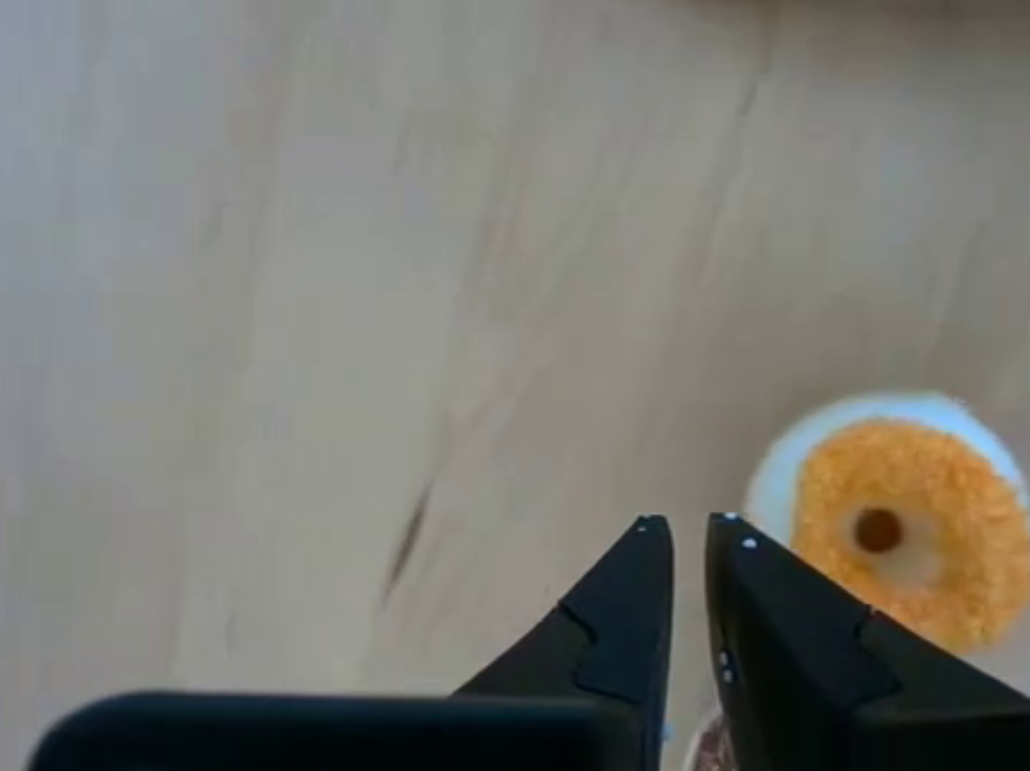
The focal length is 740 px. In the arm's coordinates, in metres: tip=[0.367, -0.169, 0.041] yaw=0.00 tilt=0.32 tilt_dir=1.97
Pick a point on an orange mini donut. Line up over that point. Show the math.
Orange mini donut: pixel (891, 525)
Spot straight below the gripper: (673, 495)
Offset right in the image ≈ 0.038 m
Offset up in the image ≈ 0.000 m
Image right, in the arm's axes = (cos(yaw), sin(yaw)) = (cos(0.00), sin(0.00)) = (1.000, 0.000)
Image up, in the arm's axes = (-sin(yaw), cos(yaw)) = (0.000, 1.000)
Move = offset right * image right + offset up * image up = 0.038 * (1.000, 0.000) + 0.000 * (0.000, 1.000) = (0.038, 0.000) m
New position = tip + move = (0.367, -0.169) + (0.038, 0.000) = (0.405, -0.169) m
Distance to move = sqrt(0.038^2 + 0.000^2) = 0.038 m
Lined up before the move (within 0.02 m)? 0.038 >= 0.02, so no
